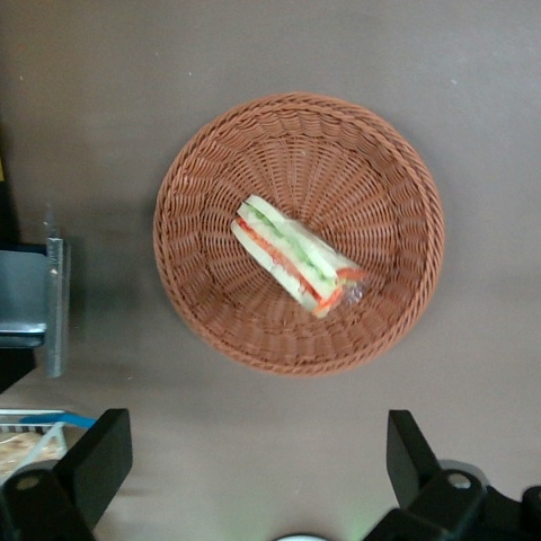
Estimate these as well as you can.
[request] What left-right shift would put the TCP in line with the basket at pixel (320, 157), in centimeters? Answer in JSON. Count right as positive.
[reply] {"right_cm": 4.0}
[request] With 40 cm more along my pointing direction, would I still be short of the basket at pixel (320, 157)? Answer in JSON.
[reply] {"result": false}
